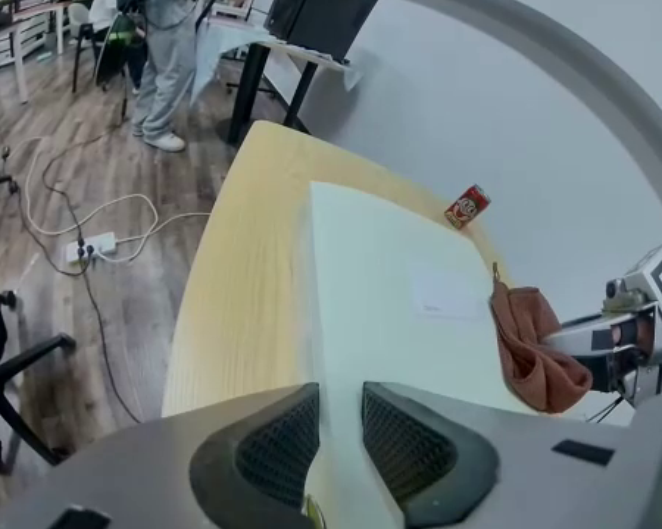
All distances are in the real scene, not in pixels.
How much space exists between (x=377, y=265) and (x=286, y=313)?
0.079 meters

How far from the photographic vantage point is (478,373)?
0.476 feet

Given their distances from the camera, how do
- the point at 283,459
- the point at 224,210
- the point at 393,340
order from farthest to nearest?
the point at 224,210 → the point at 393,340 → the point at 283,459

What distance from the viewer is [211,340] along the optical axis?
0.434ft

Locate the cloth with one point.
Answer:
(537, 350)

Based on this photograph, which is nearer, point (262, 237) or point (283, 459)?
point (283, 459)

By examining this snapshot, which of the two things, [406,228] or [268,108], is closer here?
[406,228]

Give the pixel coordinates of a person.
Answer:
(169,16)

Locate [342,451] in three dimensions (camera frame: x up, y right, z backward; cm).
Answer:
(-10.2, 0.5, -9.8)

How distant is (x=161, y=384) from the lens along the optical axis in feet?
1.989

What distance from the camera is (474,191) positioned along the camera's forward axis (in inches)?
14.86

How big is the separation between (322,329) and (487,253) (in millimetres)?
472

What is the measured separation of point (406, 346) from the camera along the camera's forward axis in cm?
13.6

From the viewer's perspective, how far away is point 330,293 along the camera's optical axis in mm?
141

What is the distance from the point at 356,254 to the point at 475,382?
0.453 ft

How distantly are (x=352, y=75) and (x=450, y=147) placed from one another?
76.4 centimetres

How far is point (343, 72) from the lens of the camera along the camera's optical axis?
3.500 ft

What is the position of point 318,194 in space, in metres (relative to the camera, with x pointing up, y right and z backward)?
(0.059, -0.011, -0.183)

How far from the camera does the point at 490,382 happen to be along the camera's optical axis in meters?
0.145
